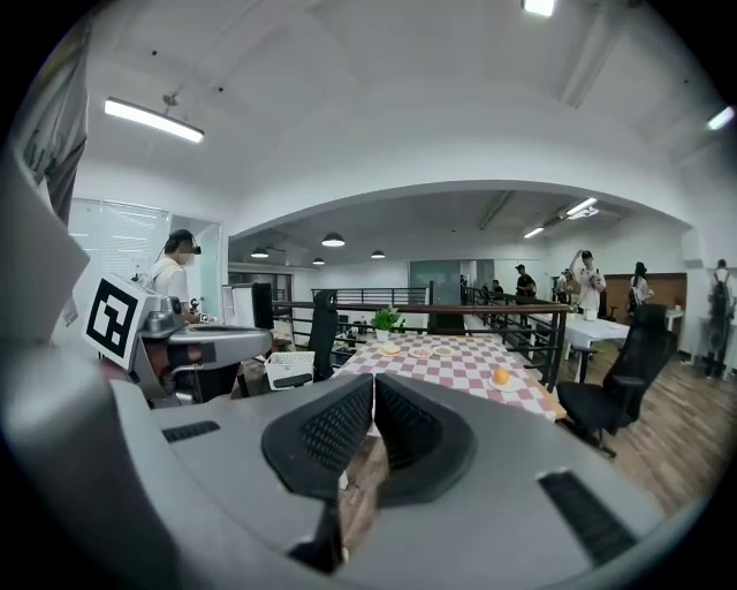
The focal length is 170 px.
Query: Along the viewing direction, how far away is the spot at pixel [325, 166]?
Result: 6.1 ft
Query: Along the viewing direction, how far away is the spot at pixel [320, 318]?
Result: 4.5 ft
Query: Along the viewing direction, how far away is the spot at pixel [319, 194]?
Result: 6.2 ft
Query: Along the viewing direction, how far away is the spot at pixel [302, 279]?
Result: 24.3 ft
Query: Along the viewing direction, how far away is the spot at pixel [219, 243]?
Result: 8.1 ft
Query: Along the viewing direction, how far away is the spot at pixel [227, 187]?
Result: 7.9 ft
